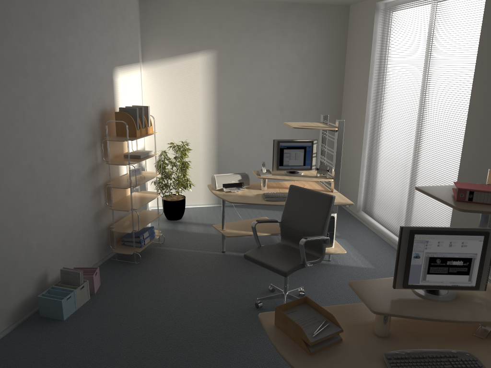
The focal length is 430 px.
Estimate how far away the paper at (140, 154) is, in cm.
478.3
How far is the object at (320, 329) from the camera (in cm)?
223.0
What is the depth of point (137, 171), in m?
4.70
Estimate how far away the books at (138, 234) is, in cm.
493.8
